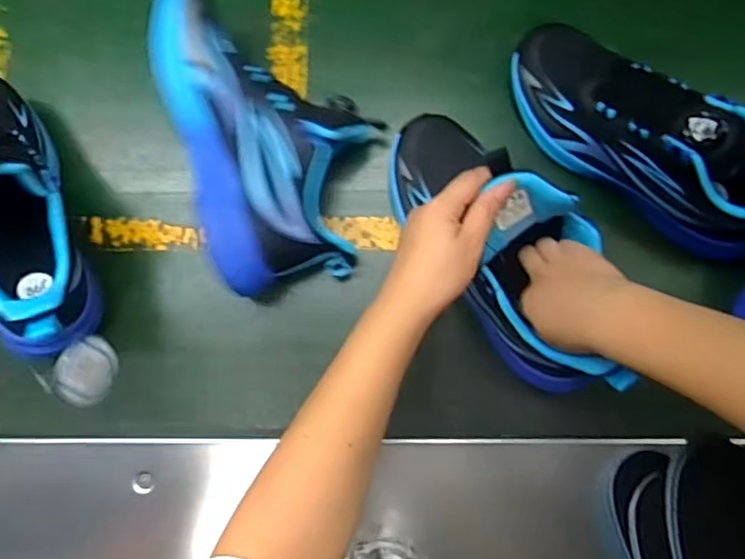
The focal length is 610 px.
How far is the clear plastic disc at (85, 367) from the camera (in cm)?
46.5
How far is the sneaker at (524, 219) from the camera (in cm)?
47.3
